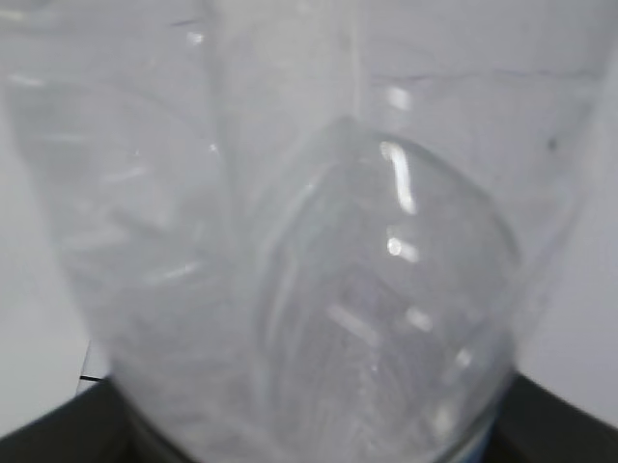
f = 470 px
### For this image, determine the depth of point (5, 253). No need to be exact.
0.43 metres

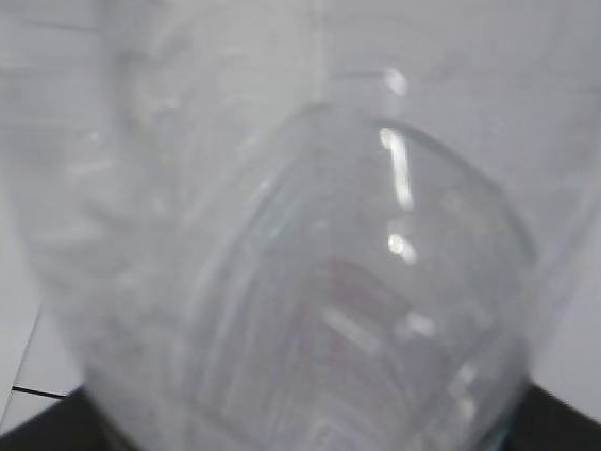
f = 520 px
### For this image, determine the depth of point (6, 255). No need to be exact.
0.51 metres

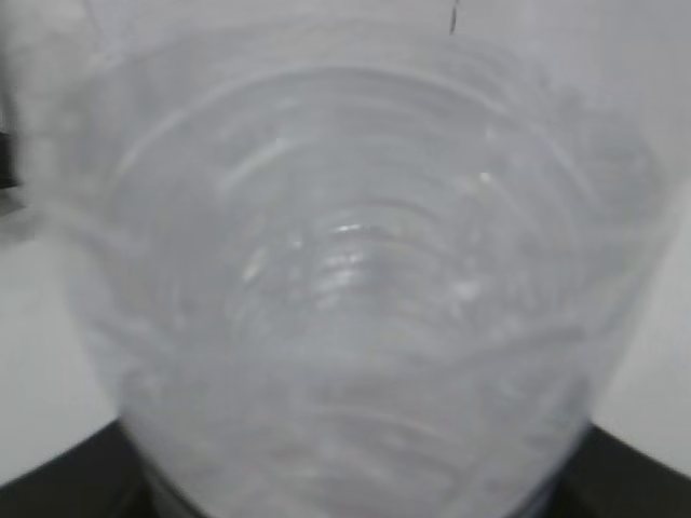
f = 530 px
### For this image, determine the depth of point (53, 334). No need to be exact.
0.27 metres

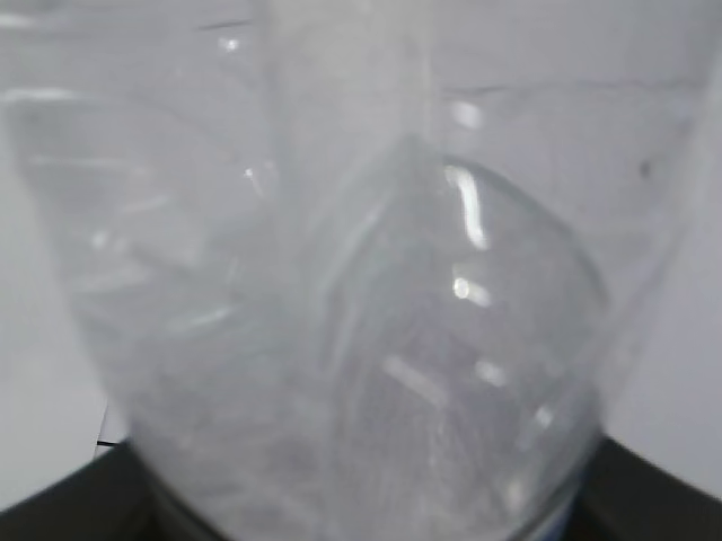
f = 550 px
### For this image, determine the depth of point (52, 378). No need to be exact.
0.45 metres

